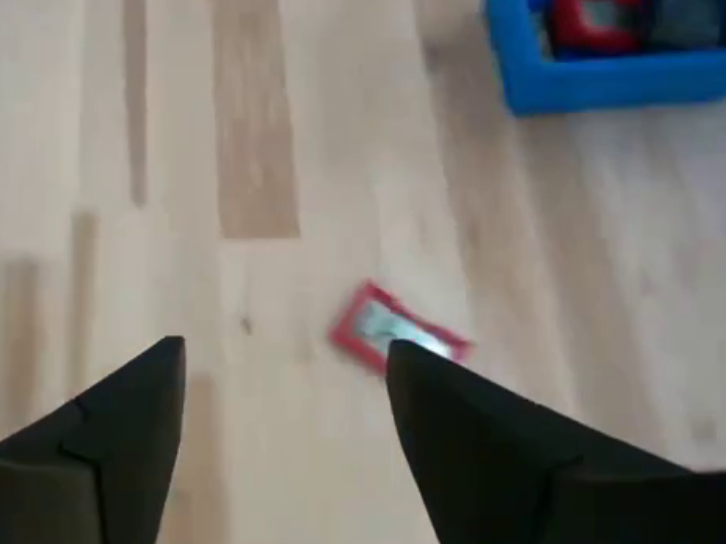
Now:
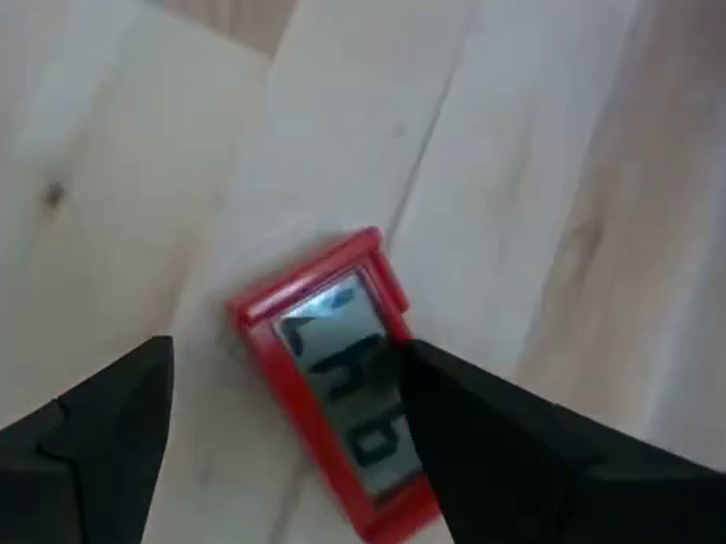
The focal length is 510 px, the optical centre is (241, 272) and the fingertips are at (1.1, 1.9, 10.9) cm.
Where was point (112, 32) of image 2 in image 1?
[236, 258]
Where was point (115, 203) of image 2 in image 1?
[268, 315]
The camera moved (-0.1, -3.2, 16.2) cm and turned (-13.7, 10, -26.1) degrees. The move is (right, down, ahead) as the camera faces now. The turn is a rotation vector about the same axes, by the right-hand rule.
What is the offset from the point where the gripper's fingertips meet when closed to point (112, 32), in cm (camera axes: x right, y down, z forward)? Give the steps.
Match in image 1: (236, 258)
Lens distortion: small
With the camera's turn undone = (236, 258) rotated by (13.7, -10, 26.1) degrees = (182, 114)
Parallax in y = 114 - 32 = 82 px
Pixels from centre = 114 - 272 = -158 px
Depth = (focal length · move down - pixels from centre · move ahead) / parallax = (510 · (-3.2) - (-158) · 16.2) / 82 = (-1632 - (-2559.6)) / 82 = 927.6 / 82 = 11.3 cm
Right of the camera = (x - centre x) · depth / focal length = (112 - 241) · 11.3 / 510 = -2.9 cm
Down from the camera = (y - centre y) · depth / focal length = (32 - 272) · 11.3 / 510 = -5.3 cm
Offset = (right, down, depth) - fingertips = (-2.9, -5.3, 11.3) - (1.1, 1.9, 10.9) = (-4.0, -7.2, 0.4) cm
Between the fingers? no
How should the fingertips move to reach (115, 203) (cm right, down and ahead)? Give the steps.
Match in image 1: (268, 315)
Lens distortion: small
With the camera's turn undone = (268, 315) rotated by (13.7, -10, 26.1) degrees = (187, 183)
Parallax in x = 187 - 115 = 72 px
Pixels from centre = 187 - 241 = -54 px
Depth = (focal length · move right - pixels from centre · move ahead) / parallax = (510 · (-0.1) - (-54) · 16.2) / 72 = (-51 - (-874.8)) / 72 = 823.8 / 72 = 11.4 cm
Right of the camera = (x - centre x) · depth / focal length = (115 - 241) · 11.4 / 510 = -2.8 cm
Down from the camera = (y - centre y) · depth / focal length = (203 - 272) · 11.4 / 510 = -1.5 cm
Offset = (right, down, depth) - fingertips = (-2.8, -1.5, 11.4) - (1.1, 1.9, 10.9) = (-3.9, -3.4, 0.5) cm
Between the fingers? no
